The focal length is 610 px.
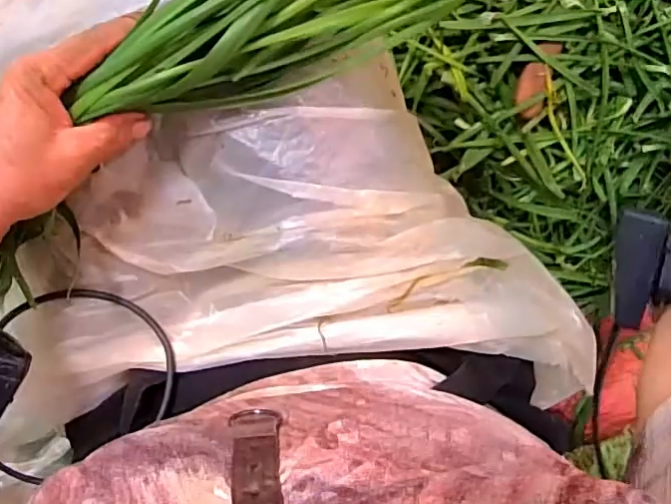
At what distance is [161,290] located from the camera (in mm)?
380

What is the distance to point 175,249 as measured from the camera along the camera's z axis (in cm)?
36.7

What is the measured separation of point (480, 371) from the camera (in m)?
0.387

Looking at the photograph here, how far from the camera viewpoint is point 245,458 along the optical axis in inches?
9.70

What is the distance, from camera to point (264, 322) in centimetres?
36.6

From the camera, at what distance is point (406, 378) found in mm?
359

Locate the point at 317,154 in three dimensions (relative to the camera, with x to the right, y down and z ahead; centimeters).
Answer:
(-1.0, -5.5, 34.6)

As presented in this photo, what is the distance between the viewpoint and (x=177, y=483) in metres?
0.234

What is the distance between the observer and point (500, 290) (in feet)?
1.331

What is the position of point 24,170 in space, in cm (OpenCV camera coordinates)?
(-15.5, -3.4, 27.4)

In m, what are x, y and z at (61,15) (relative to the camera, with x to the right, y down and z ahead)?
(-0.168, -0.136, 0.323)

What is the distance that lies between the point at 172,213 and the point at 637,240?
0.279 m

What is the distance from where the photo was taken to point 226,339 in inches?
14.33

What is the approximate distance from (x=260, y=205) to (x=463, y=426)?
0.572 ft
